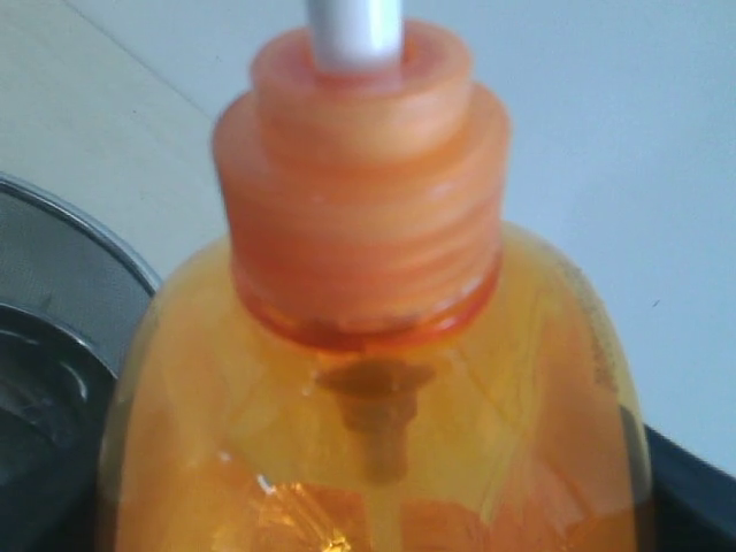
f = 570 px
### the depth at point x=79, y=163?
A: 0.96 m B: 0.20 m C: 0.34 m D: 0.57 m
C: 0.34 m

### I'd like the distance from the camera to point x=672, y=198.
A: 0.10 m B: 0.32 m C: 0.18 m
B: 0.32 m

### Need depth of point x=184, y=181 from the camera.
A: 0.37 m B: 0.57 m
A: 0.37 m

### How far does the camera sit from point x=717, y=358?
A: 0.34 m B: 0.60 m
A: 0.34 m

